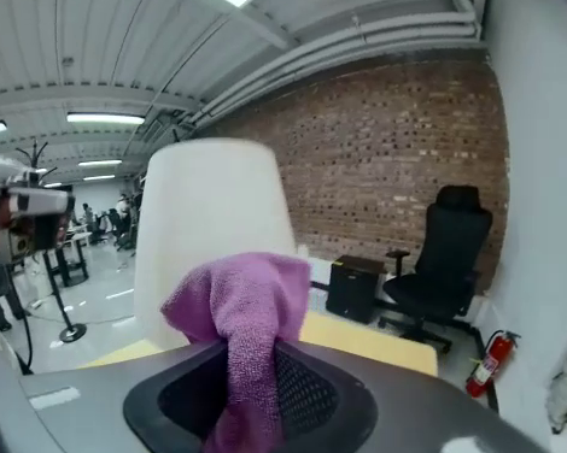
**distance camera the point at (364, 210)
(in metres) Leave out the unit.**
1.80

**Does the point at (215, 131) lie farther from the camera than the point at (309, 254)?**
Yes.

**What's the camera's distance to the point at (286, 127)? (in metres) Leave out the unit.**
2.19

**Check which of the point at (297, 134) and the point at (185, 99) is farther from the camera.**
point at (185, 99)

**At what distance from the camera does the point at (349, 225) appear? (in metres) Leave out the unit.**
1.91

